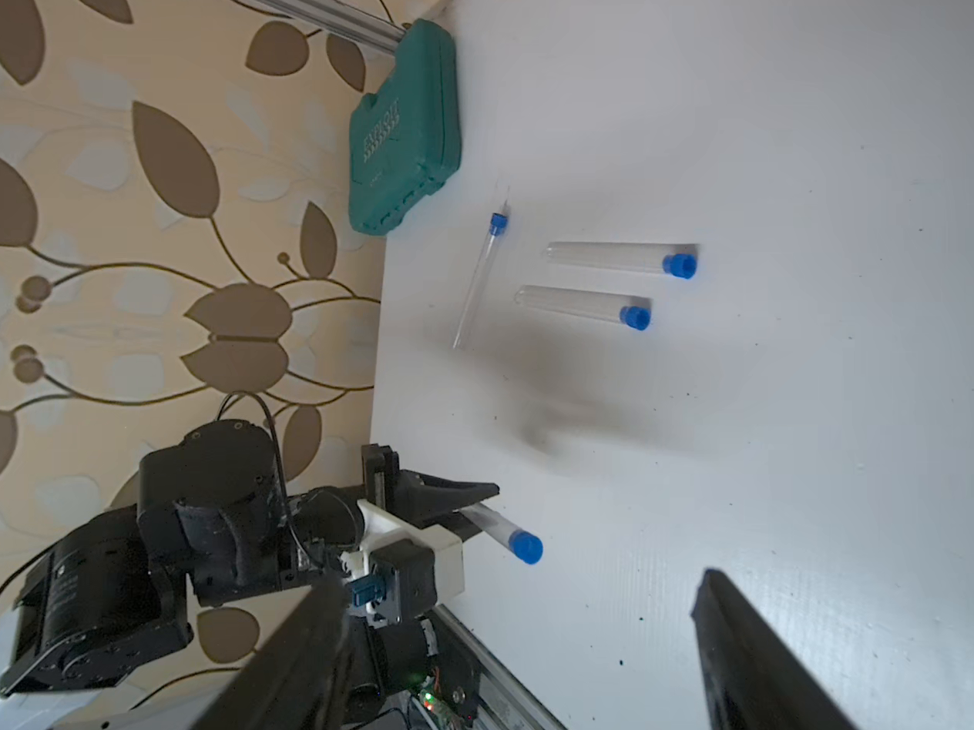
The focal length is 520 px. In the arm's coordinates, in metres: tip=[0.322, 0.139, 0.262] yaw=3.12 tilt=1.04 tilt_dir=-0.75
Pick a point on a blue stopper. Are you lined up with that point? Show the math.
Blue stopper: pixel (679, 264)
Spot straight below the gripper: (930, 480)
Error right in the picture ≈ -0.125 m
Error up in the picture ≈ 0.120 m
Picture right, in the arm's axes = (cos(yaw), sin(yaw)) = (cos(3.12), sin(3.12)) = (-1.000, 0.022)
Picture up, in the arm's axes = (-sin(yaw), cos(yaw)) = (-0.022, -1.000)
Move = error right × picture right + error up × picture up = -0.125 × (-1.000, 0.022) + 0.120 × (-0.022, -1.000) = (0.122, -0.123) m
New position = tip + move = (0.322, 0.139) + (0.122, -0.123) = (0.444, 0.016) m
Length of the move = √(0.122² + (-0.123)²) = 0.173 m
Lined up (within 0.02 m)? 0.173 ≥ 0.02, so no
